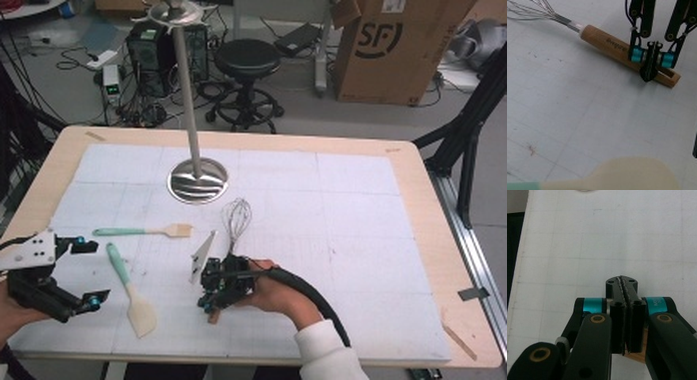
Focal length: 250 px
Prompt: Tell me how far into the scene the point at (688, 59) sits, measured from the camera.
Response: 32.3 centimetres

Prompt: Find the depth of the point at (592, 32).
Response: 29.3 centimetres

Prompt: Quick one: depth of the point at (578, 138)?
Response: 21.8 centimetres

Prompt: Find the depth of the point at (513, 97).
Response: 23.4 centimetres

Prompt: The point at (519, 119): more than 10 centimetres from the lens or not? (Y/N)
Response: Y

